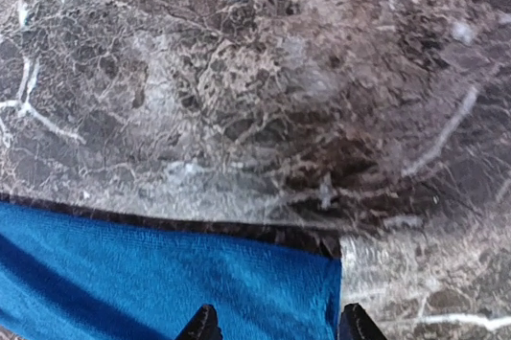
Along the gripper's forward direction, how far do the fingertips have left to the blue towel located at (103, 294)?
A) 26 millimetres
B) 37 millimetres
B
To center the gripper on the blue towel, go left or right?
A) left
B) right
A
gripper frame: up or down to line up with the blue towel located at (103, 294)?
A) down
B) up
A
